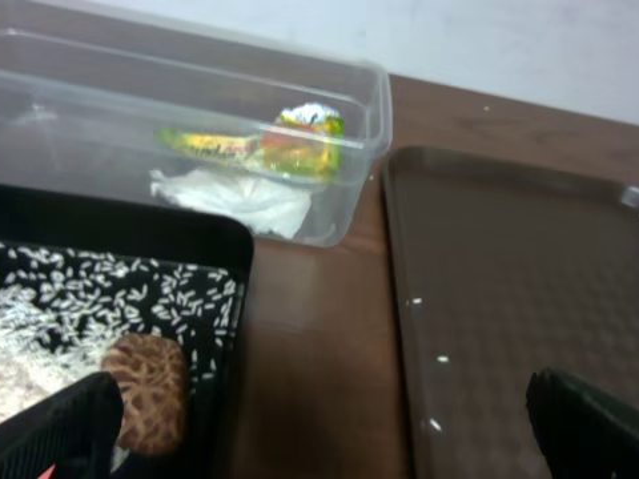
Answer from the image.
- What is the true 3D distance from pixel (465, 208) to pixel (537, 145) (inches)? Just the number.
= 7.4
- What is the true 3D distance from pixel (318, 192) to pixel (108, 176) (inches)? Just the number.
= 5.6
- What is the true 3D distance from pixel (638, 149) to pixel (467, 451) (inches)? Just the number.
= 20.1
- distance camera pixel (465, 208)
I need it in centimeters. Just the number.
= 38.8
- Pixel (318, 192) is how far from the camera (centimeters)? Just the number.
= 28.2
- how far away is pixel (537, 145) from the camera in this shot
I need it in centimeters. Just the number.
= 50.3
